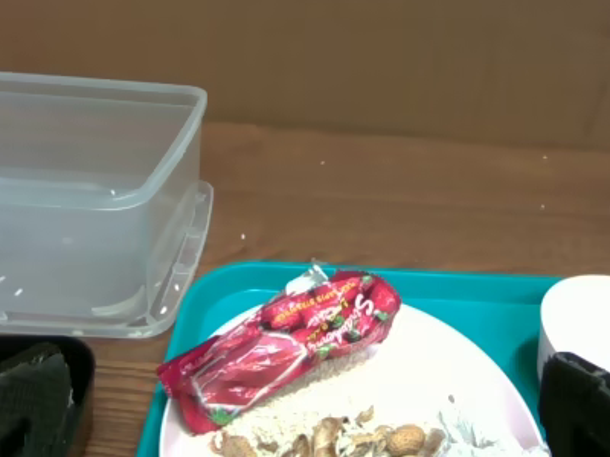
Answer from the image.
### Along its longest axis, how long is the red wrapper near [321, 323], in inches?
~5.2in

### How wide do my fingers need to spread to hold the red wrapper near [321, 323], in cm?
~4.3cm

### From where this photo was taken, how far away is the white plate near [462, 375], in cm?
~28.5cm

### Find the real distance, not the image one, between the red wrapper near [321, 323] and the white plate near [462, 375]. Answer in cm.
~8.8cm

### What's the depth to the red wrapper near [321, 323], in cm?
~28.1cm

